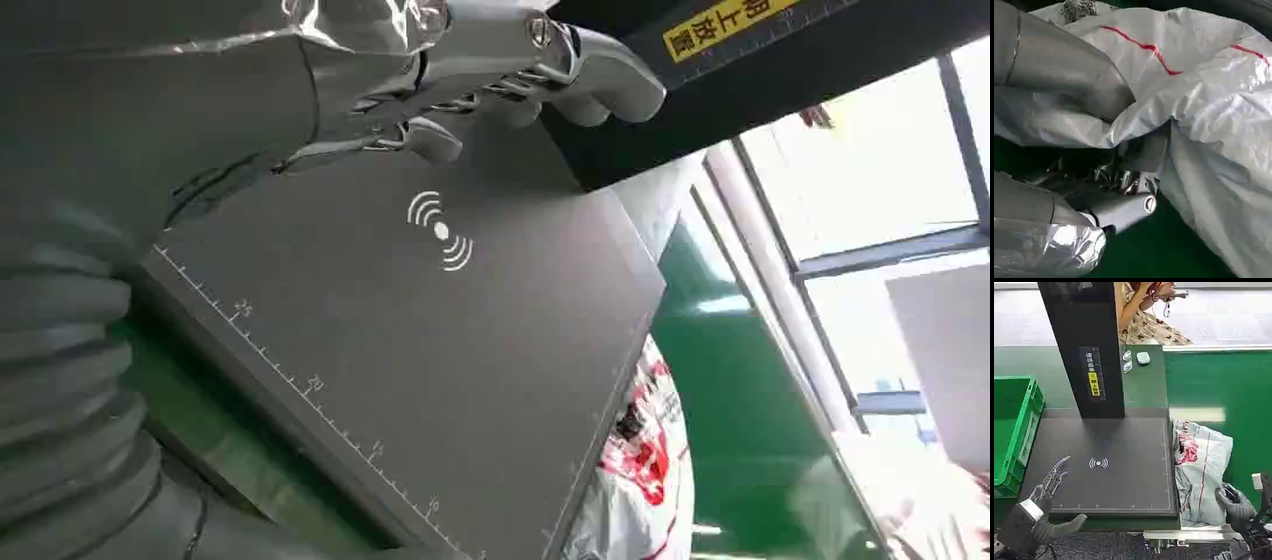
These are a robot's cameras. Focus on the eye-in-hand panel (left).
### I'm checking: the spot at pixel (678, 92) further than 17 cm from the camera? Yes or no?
yes

